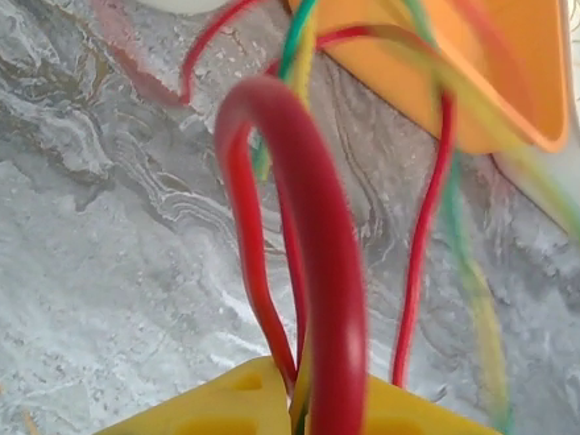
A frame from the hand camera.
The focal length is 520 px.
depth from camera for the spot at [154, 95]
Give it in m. 0.214 m
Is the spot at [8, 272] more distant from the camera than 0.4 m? no
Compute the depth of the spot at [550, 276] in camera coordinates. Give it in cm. 49.2 cm
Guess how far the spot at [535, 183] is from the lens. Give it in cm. 44.9 cm
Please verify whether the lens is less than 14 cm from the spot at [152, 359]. no
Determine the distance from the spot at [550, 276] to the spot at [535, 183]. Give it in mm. 101 mm
